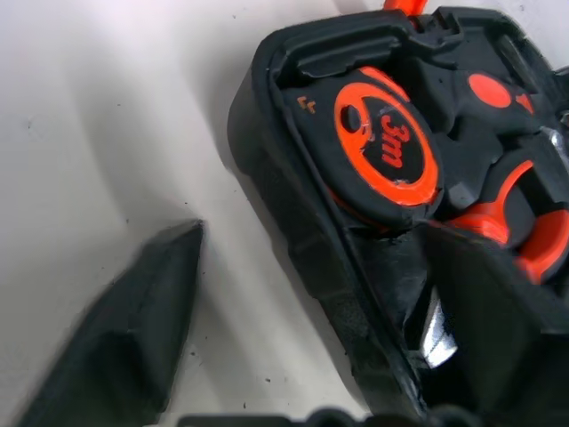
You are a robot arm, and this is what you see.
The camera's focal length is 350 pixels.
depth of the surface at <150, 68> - 0.112 m.
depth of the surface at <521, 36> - 0.219 m.
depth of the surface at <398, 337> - 0.091 m.
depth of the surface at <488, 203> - 0.138 m.
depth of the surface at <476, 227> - 0.129 m.
